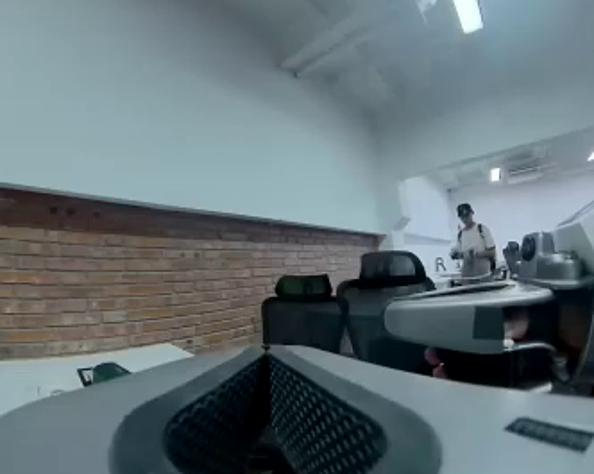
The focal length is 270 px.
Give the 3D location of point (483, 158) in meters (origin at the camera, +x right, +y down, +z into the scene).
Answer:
(2.133, -0.849, 2.697)

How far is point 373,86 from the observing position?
2831 mm

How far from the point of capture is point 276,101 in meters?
1.876

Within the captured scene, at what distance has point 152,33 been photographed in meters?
1.112

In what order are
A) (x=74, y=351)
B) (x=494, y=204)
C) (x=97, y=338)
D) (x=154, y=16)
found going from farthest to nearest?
(x=494, y=204)
(x=154, y=16)
(x=97, y=338)
(x=74, y=351)

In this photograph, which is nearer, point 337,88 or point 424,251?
point 337,88

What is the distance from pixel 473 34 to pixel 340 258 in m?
2.637

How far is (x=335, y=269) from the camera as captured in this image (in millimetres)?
2486

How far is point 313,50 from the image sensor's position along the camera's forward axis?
195.2 cm

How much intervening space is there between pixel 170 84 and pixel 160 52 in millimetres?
207

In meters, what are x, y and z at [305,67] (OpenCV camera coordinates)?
(0.094, -1.483, 2.104)

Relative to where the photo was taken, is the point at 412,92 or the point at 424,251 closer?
the point at 412,92

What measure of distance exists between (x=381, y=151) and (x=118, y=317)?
3290 mm

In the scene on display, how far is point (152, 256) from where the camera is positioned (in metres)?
1.205

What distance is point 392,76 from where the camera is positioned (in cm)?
269.2

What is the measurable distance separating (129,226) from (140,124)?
1.597ft

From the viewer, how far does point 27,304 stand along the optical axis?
0.751m

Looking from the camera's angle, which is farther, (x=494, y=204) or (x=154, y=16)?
(x=494, y=204)

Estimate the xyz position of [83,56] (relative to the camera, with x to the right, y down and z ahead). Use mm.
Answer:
(-948, -804, 836)

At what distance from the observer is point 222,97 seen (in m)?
1.472

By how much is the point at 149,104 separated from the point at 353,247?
2.271 meters

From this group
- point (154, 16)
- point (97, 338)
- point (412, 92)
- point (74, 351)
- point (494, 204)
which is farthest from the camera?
point (494, 204)

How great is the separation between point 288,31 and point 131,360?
101.77 inches
